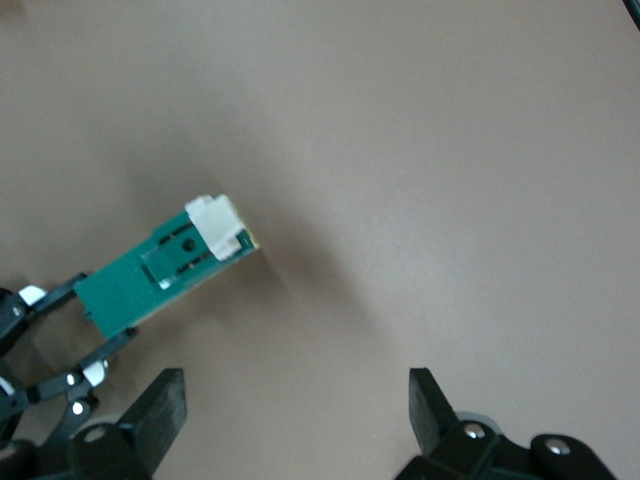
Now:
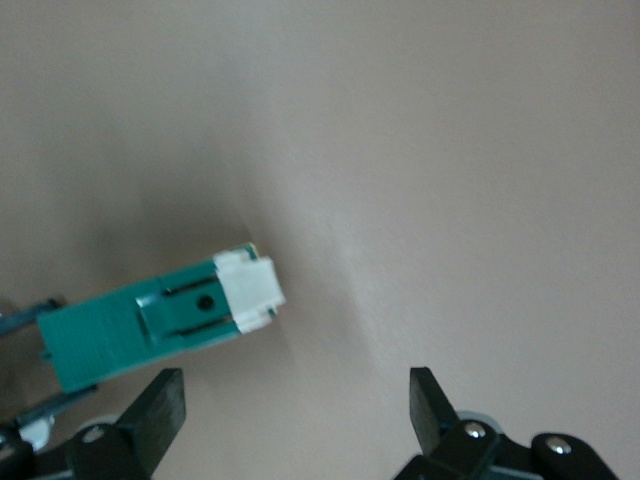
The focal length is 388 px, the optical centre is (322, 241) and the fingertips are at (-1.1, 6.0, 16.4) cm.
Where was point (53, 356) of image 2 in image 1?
[92, 313]
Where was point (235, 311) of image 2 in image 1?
[210, 245]
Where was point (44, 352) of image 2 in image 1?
[85, 312]
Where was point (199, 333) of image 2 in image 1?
[191, 269]
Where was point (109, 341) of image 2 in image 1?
[129, 293]
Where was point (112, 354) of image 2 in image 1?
[133, 303]
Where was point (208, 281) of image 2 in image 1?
[186, 227]
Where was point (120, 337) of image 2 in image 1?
[135, 288]
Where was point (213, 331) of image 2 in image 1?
[200, 265]
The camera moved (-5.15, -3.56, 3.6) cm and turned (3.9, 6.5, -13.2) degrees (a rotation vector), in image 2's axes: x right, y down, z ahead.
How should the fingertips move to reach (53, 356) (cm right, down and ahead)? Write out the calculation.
Same point in image 1: (92, 313)
Lens distortion: small
With the camera's turn undone = (92, 313) rotated by (-3.9, -6.5, 13.2) degrees = (10, 282)
Parallax in y = 282 - 356 = -74 px
Pixels from centre = 282 - 241 = 41 px
Depth = (focal length · move down - pixels from centre · move ahead) / parallax = (388 · (-3.56) - 41 · 3.6) / (-74) = (-1381.28 - 147.6) / (-74) = -1528.88 / (-74) = 20.7 cm
Right of the camera ≈ -14.5 cm
Down from the camera ≈ 6.2 cm
From the fingertips = (right, down, depth) - fingertips = (-14.5, 6.2, 20.7) - (-1.1, 6.0, 16.4) = (-13.4, 0.2, 4.3) cm
Is that point where the fingertips would close? no
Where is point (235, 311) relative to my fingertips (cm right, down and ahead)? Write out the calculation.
Same point in image 1: (210, 245)
Lens distortion: small
With the camera's turn undone = (210, 245) rotated by (-3.9, -6.5, 13.2) degrees = (160, 240)
Parallax in x = 160 - 235 = -75 px
Pixels from centre = 160 - 322 = -162 px
Depth = (focal length · move right - pixels from centre · move ahead) / parallax = (388 · (-5.15) - (-162) · 3.6) / (-75) = (-1998.2 - (-583.2)) / (-75) = -1415 / (-75) = 18.9 cm
Right of the camera = (x - centre x) · depth / focal length = (235 - 322) · 18.9 / 388 = -4.2 cm
Down from the camera = (y - centre y) · depth / focal length = (311 - 241) · 18.9 / 388 = 3.4 cm
From the fingertips = (right, down, depth) - fingertips = (-4.2, 3.4, 18.9) - (-1.1, 6.0, 16.4) = (-3.1, -2.6, 2.5) cm
Is that point where the fingertips would close? no
